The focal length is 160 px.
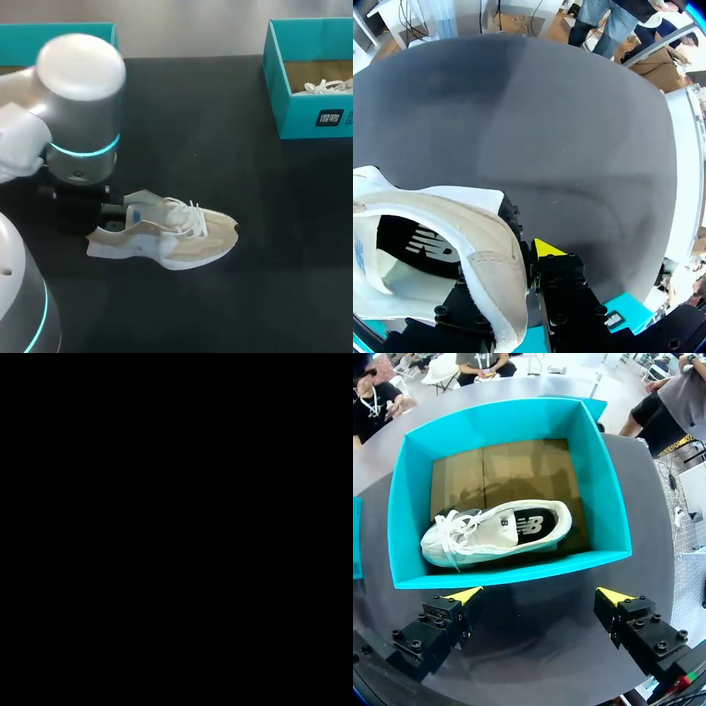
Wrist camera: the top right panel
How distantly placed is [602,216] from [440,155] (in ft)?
0.959

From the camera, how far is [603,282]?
277 millimetres

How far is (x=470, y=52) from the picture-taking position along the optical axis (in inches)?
7.80

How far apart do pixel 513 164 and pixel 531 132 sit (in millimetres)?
56

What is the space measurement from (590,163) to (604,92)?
0.161 m

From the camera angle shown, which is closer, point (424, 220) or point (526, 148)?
point (424, 220)

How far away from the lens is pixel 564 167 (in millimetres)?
241

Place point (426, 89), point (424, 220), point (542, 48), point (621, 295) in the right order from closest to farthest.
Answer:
point (424, 220) < point (426, 89) < point (542, 48) < point (621, 295)

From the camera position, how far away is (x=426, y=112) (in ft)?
0.612

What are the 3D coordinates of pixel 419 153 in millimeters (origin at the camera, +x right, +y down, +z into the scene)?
(-161, -35, 187)

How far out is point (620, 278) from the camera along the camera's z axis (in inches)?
11.56

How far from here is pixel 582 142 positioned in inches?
9.79

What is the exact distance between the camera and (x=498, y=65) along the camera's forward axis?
212mm

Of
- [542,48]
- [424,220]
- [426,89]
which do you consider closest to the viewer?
[424,220]

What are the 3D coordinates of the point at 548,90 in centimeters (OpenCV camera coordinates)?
(3.3, -14.6, 23.3)

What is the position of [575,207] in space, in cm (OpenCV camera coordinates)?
(7.8, 5.0, 24.8)

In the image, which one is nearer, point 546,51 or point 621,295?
point 546,51

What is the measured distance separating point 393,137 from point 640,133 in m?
0.498

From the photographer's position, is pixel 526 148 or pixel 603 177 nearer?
pixel 526 148

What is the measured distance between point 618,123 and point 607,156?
0.084 meters

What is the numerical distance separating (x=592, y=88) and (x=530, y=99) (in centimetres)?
13.7

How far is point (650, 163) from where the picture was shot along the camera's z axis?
30.2 cm

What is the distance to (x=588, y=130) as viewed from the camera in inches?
9.92
